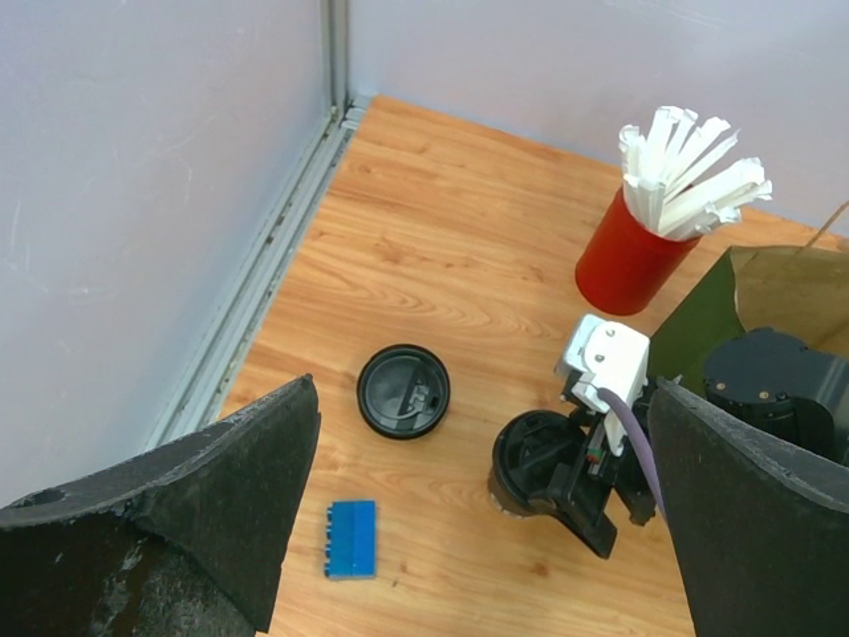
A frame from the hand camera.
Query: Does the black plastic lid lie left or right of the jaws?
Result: left
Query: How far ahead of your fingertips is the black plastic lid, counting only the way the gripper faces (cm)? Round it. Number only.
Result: 24
